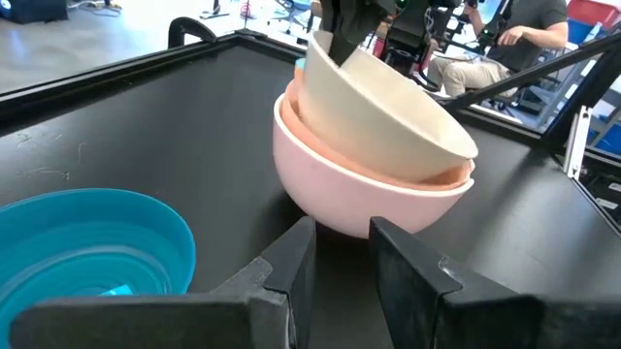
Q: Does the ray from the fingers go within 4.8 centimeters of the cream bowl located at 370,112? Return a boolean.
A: true
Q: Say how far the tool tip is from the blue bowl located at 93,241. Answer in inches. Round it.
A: 8
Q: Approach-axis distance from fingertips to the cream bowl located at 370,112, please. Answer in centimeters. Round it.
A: 10
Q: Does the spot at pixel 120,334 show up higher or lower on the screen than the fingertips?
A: lower
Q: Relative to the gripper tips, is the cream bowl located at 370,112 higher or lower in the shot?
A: higher
